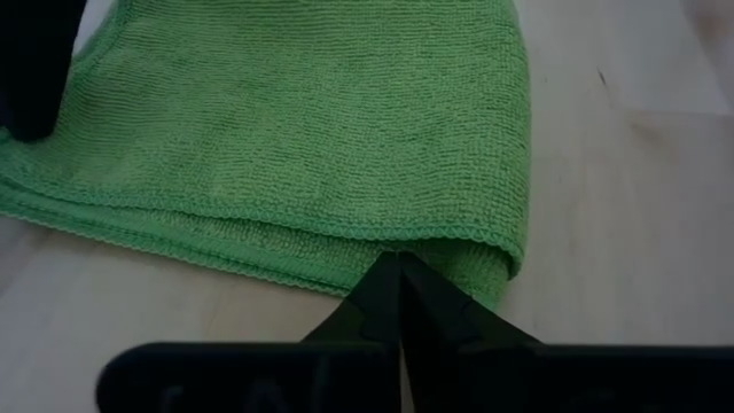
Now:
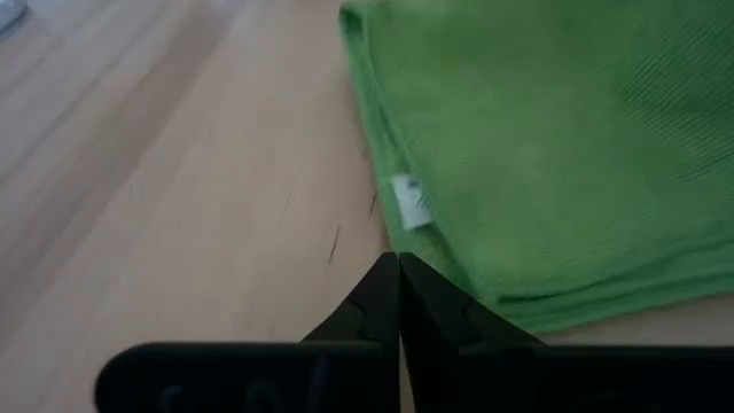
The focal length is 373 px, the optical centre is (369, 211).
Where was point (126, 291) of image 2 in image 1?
[89, 301]
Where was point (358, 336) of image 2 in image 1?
on the gripper
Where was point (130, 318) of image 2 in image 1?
[90, 330]
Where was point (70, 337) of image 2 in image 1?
[24, 351]
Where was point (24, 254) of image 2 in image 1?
out of view
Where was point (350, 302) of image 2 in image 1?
on the gripper
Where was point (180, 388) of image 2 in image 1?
on the gripper
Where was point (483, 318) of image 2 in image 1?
on the gripper
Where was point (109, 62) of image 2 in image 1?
hidden
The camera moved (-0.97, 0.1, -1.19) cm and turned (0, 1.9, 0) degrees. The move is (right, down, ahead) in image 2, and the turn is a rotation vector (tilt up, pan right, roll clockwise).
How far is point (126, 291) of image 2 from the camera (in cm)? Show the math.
Match in image 1: (89, 301)
Lens distortion: small
Without the rotation = (89, 301) rotated by (0, -1.9, 0) degrees = (69, 303)
Shift in x = 69 - 126 = -57 px
Pixels from centre = 69 - 369 = -300 px
Depth = (focal length * move right - pixels from centre * move ahead) / shift = (373 * (-0.97) - (-300) * (-1.19)) / (-57) = (-361.81 - 357) / (-57) = -718.81 / (-57) = 12.6 cm
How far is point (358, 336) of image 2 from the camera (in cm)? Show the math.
Match in image 1: it moves with the camera, so can't triangulate
Depth ≈ 6.0 cm
